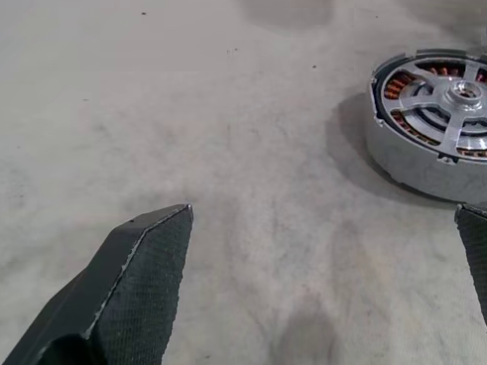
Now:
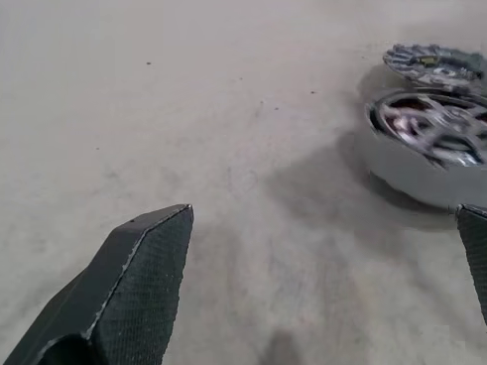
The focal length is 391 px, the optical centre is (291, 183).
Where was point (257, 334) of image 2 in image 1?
[258, 303]
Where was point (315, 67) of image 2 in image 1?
[324, 24]
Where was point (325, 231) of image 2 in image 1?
[334, 195]
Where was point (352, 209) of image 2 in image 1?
[363, 173]
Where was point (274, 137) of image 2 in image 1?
[278, 94]
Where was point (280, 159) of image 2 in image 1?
[285, 117]
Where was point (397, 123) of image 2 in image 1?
moved
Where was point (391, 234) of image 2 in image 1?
[405, 200]
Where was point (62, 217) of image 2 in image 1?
[44, 171]
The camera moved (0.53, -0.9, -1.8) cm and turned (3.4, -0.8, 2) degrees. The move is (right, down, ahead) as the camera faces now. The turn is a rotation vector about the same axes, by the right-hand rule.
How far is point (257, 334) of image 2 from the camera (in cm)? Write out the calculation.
In image 1: (258, 303)
Lens distortion: small
Without the rotation = (258, 303) rotated by (-3.4, 0.8, -2) degrees = (268, 330)
Parallax in x = 268 − 257 = 11 px
Pixels from centre = 268 − 291 = -23 px
Depth = (focal length × move right − pixels from centre × move ahead) / parallax = (391 × 0.53 − (-23) × (-1.8)) / 11 = (207.23 − 41.4) / 11 = 165.83 / 11 = 15.1 cm
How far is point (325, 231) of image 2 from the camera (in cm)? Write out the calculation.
In image 1: (334, 195)
Lens distortion: small
Without the rotation = (334, 195) rotated by (-3.4, 0.8, -2) degrees = (340, 217)
Parallax in x = 340 − 325 = 15 px
Pixels from centre = 340 − 291 = 49 px
Depth = (focal length × move right − pixels from centre × move ahead) / parallax = (391 × 0.53 − 49 × (-1.8)) / 15 = (207.23 − (-88.2)) / 15 = 295.43 / 15 = 19.7 cm
